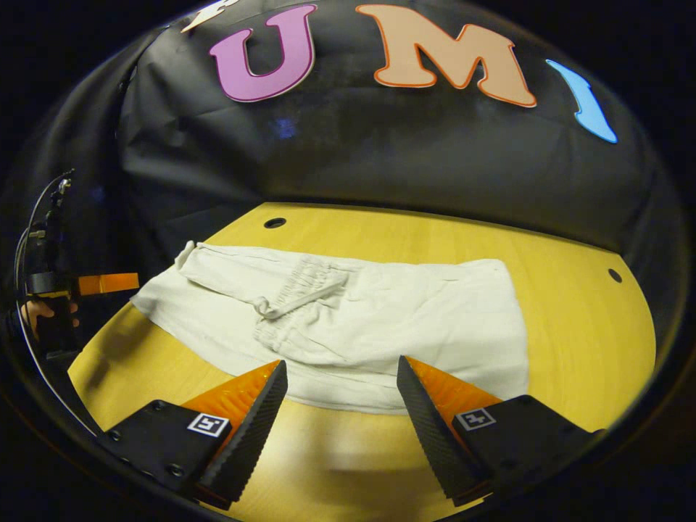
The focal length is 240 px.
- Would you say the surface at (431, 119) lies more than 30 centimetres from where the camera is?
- Yes.
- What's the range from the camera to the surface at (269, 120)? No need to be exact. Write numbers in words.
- Forty-seven centimetres.
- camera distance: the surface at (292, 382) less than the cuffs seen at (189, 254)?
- Yes.
